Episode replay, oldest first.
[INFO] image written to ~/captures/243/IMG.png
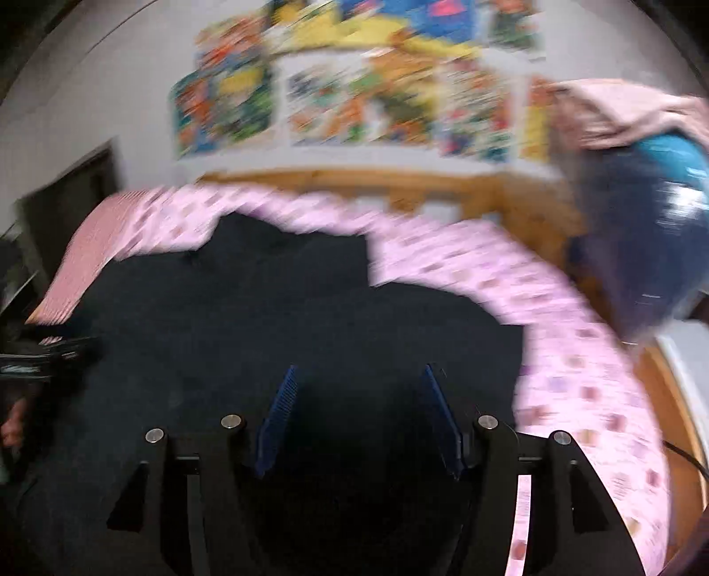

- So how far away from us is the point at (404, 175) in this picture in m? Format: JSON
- {"result_m": 0.88}
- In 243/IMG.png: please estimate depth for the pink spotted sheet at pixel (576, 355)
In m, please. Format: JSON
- {"result_m": 0.24}
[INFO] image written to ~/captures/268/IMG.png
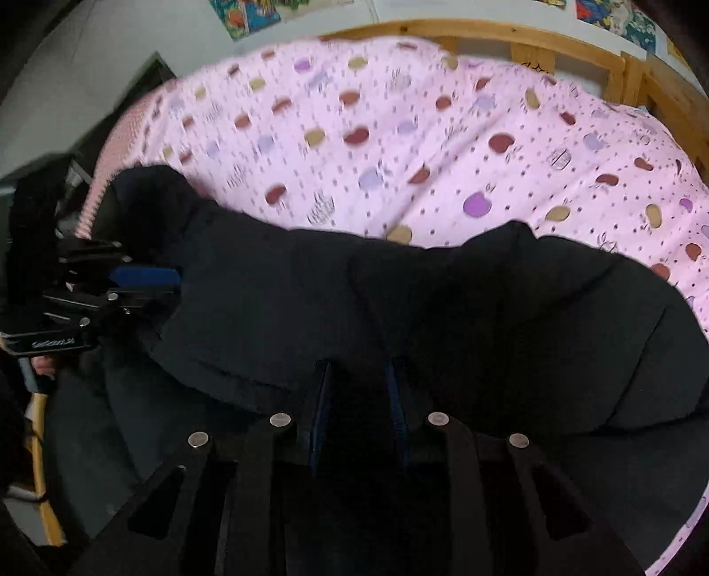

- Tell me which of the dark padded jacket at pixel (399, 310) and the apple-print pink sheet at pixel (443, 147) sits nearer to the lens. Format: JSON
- {"result": "dark padded jacket"}
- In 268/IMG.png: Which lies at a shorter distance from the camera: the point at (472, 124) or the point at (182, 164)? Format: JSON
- {"result": "point at (472, 124)"}
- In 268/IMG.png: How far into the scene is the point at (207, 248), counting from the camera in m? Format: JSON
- {"result_m": 0.15}
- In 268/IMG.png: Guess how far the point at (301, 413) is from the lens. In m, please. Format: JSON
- {"result_m": 0.08}
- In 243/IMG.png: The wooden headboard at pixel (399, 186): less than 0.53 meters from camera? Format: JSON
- {"result": false}
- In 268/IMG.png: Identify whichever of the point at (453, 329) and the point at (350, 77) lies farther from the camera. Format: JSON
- {"result": "point at (350, 77)"}
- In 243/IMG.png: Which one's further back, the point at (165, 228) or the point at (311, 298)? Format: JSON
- {"result": "point at (165, 228)"}
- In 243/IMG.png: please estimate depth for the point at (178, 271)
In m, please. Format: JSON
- {"result_m": 0.30}
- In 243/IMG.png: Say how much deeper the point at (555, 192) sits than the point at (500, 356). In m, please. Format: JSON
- {"result_m": 0.31}
